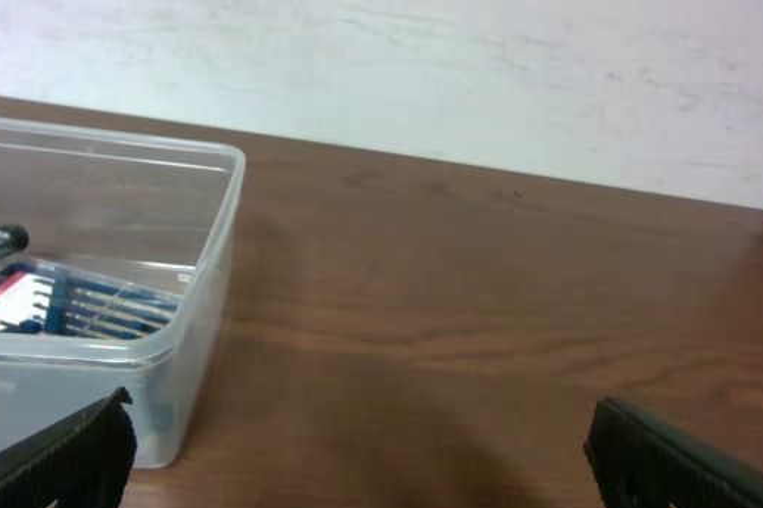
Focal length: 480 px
Question: remaining TCP advance to the container at column 120, row 199, in millimetres? Tell me briefly.
Answer: 238 mm or so.

Question: How far sideways must you move the gripper to be aligned with the container at column 120, row 199, in millimetres? Tell me briefly.
Answer: I'd say 162 mm left.

